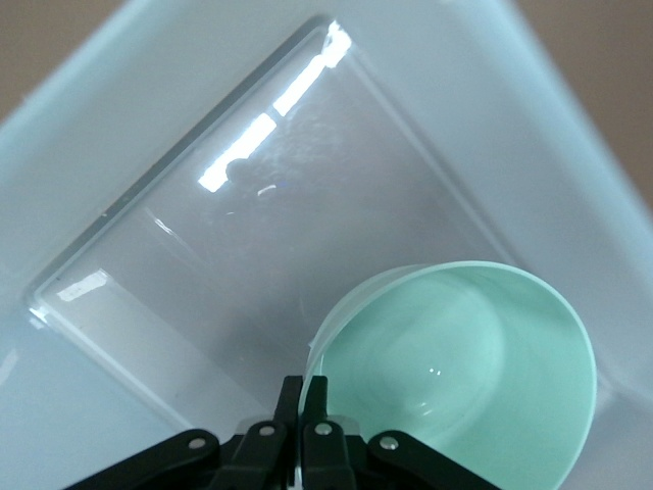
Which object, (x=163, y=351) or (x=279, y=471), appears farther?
(x=163, y=351)

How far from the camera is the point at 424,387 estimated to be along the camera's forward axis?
0.706 feet

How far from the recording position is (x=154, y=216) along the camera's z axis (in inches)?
8.34

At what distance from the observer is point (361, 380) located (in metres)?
0.210

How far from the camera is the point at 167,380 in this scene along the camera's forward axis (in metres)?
0.231

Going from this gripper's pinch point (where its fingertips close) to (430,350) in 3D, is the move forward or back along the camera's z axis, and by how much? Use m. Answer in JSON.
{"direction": "forward", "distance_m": 0.048}

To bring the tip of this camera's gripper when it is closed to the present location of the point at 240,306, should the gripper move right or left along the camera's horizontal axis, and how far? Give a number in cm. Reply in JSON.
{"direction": "left", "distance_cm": 4.1}

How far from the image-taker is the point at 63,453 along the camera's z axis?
227mm

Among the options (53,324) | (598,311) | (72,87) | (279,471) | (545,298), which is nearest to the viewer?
(279,471)

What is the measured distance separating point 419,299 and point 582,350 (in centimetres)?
7.4

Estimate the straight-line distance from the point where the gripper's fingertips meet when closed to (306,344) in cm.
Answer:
7.1

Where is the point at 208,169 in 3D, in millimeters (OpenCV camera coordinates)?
(-64, -42, 210)

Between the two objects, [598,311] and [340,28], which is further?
[598,311]

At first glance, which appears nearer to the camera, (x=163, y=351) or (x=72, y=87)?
(x=72, y=87)

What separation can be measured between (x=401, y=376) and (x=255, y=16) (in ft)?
0.659

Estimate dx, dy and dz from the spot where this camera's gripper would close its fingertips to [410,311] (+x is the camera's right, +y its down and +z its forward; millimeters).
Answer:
(53, -30, 43)

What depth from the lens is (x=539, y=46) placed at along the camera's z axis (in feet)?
0.702

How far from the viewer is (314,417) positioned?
12.8cm

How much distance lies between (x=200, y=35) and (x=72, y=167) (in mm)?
94

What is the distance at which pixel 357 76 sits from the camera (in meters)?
0.207

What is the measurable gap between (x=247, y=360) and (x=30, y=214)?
0.457ft

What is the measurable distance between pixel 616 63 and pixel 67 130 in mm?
298

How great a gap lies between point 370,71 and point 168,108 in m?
0.106

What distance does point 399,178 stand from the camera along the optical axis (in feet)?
0.721

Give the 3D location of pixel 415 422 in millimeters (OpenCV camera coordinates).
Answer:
(47, 94, 215)

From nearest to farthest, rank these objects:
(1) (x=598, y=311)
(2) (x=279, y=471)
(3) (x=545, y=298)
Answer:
(2) (x=279, y=471), (3) (x=545, y=298), (1) (x=598, y=311)

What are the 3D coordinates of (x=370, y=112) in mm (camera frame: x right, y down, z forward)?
(22, -73, 211)
